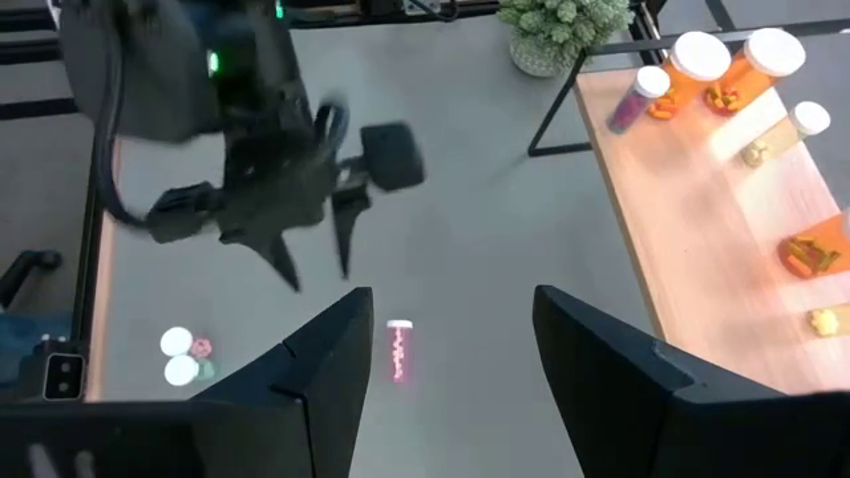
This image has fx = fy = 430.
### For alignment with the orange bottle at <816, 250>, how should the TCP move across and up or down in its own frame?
right 11.7 inches, down 2.8 inches

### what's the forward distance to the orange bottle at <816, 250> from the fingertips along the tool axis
about 8.5 inches

